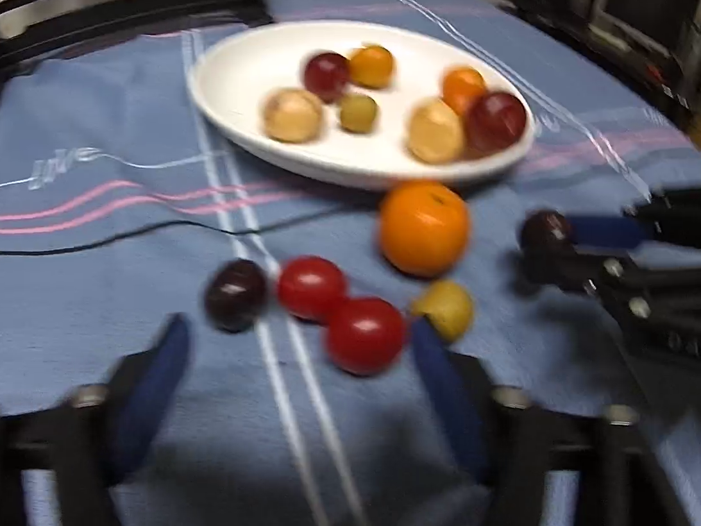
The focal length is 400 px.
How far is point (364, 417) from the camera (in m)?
0.14
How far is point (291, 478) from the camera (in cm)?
11.8
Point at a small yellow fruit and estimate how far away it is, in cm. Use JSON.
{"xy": [447, 305], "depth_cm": 14.9}
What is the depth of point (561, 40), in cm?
95.9
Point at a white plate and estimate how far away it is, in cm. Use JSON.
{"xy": [236, 74], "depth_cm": 30.2}
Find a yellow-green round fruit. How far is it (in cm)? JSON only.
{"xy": [358, 111], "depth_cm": 25.4}
